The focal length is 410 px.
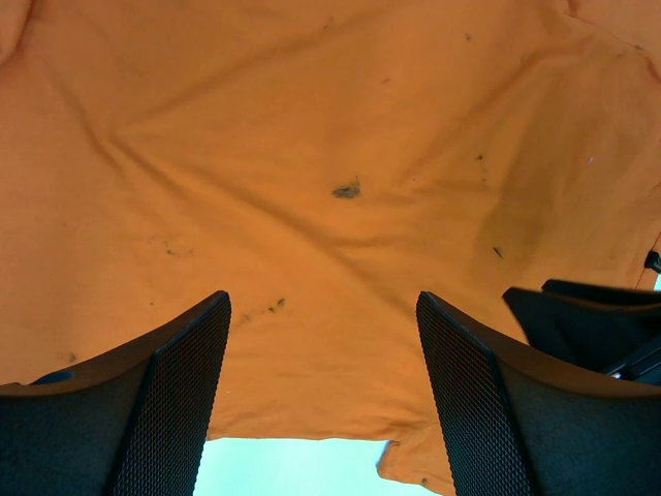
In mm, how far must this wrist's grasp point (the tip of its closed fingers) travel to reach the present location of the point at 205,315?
45

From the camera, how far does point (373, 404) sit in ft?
1.292

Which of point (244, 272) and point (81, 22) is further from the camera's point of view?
point (244, 272)

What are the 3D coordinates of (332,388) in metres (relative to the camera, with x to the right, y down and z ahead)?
(0.001, 0.128, 0.376)

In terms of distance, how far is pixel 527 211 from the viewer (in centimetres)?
33.4

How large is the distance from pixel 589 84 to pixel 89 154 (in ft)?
1.164

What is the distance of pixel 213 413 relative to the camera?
36.4cm

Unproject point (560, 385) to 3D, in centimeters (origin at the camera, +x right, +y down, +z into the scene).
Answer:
(3.7, 2.2, 6.5)

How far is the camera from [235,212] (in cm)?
29.3

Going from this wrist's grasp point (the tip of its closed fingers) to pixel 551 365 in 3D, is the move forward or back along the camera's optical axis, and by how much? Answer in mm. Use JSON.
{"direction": "back", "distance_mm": 66}

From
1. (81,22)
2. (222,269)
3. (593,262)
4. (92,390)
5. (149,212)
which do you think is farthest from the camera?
(593,262)

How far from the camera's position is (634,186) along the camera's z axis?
1.114 ft

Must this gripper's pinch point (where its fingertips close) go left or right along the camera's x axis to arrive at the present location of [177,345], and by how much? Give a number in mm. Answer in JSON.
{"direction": "left", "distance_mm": 34}

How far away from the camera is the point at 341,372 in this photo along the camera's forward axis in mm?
371

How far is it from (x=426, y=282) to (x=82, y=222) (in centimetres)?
26.6

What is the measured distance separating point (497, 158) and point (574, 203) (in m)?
0.087

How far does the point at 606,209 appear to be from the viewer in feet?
1.130

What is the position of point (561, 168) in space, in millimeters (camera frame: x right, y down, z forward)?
(185, -65, 323)

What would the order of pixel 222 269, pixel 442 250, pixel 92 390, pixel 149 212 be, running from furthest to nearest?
pixel 442 250 > pixel 222 269 > pixel 149 212 > pixel 92 390

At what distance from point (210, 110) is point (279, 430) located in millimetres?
292

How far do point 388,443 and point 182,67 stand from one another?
390mm

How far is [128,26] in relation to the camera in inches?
9.29

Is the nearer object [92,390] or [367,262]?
[92,390]

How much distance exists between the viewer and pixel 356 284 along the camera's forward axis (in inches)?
13.20

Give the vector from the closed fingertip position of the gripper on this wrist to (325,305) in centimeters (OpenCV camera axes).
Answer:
(-0.1, 2.8, 18.9)

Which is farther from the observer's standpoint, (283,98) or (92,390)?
(283,98)
